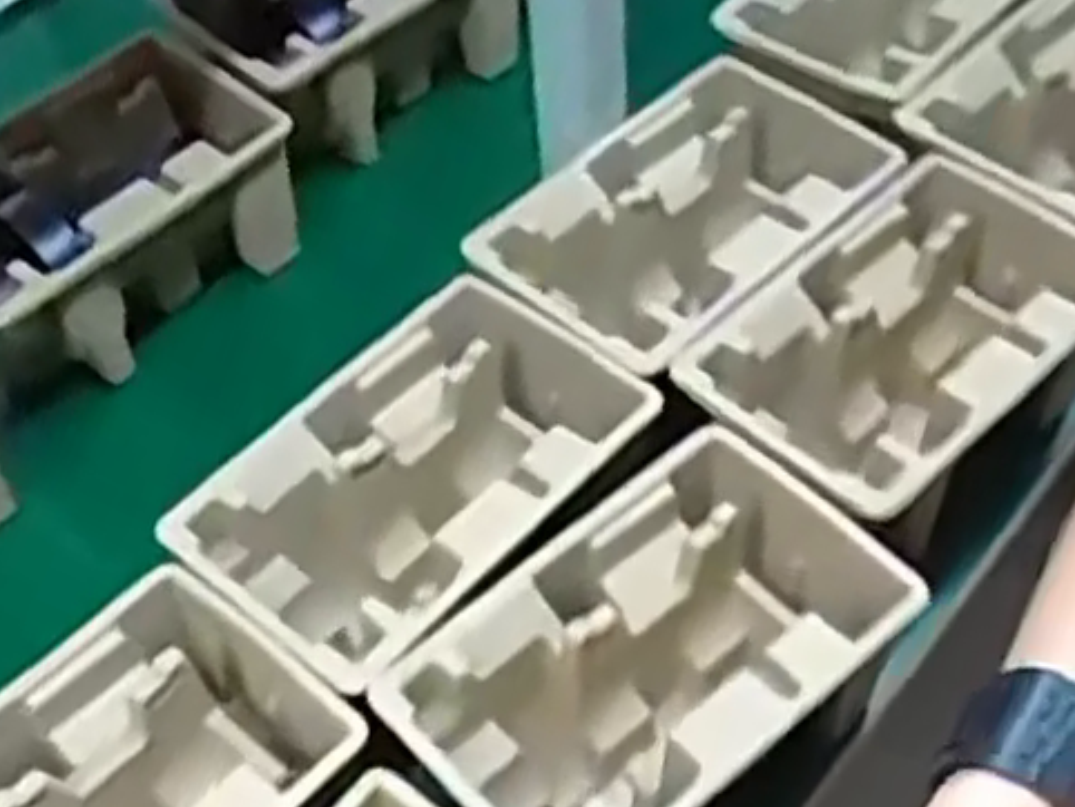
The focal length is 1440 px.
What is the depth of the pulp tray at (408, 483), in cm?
74.7
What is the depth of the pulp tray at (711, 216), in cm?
82.7
